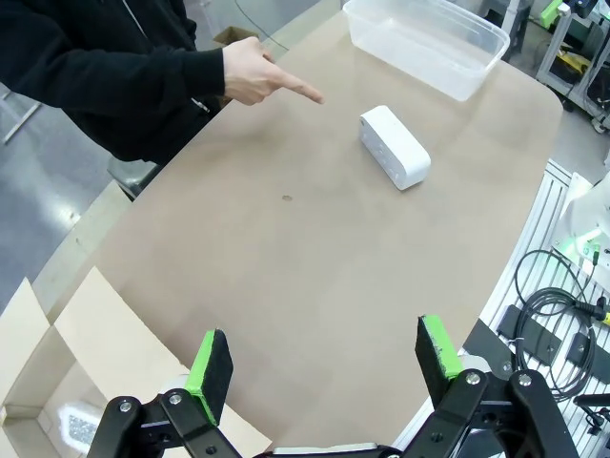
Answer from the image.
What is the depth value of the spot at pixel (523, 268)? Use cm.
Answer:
about 61.5 cm
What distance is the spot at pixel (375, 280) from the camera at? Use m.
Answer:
about 0.500 m
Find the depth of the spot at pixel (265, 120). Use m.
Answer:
about 0.637 m
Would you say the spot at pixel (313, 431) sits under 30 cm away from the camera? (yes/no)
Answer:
no
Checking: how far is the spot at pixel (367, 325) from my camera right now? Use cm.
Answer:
about 47.6 cm
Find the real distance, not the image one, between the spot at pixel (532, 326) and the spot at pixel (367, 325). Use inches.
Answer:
about 14.6 in
